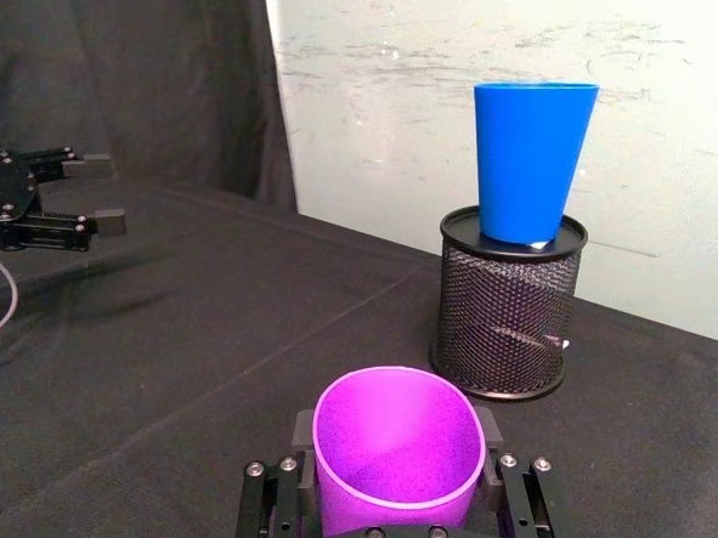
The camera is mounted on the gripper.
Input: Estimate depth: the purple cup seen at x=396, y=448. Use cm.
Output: 16.7 cm or so.
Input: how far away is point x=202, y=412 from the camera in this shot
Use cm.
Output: Roughly 28.6 cm.
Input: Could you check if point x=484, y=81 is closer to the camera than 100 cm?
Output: yes
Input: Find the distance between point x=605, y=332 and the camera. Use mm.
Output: It's 360 mm away.
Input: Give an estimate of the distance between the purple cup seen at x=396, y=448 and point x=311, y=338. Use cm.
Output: Roughly 19.8 cm.
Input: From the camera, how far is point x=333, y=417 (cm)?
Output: I'd estimate 15.8 cm.
